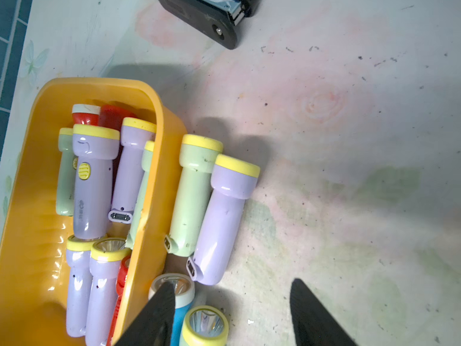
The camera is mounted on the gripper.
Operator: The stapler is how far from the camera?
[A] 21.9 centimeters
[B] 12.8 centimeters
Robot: A
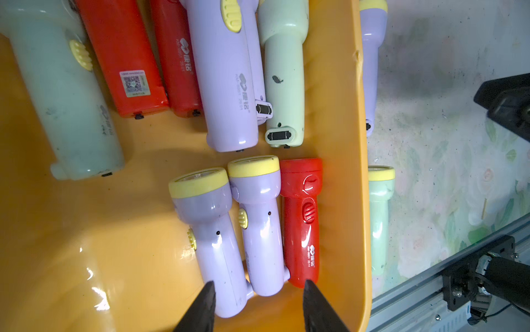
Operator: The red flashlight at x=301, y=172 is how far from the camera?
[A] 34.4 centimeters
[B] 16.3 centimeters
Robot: B
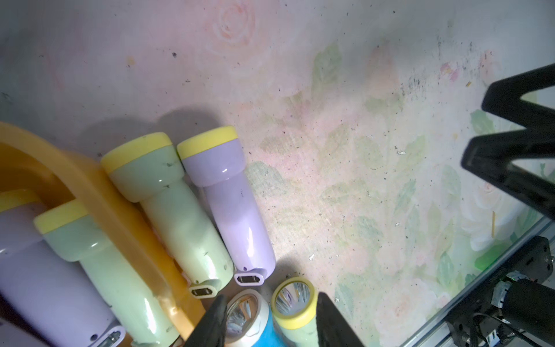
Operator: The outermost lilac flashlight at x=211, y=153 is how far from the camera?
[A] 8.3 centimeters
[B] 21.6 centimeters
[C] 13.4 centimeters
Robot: C
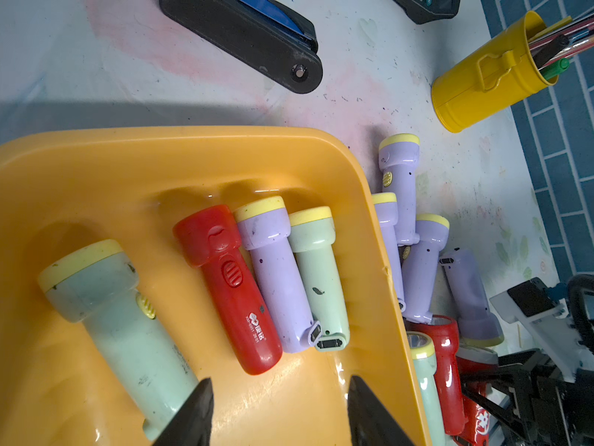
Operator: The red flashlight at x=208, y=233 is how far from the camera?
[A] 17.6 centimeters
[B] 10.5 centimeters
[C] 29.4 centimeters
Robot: A
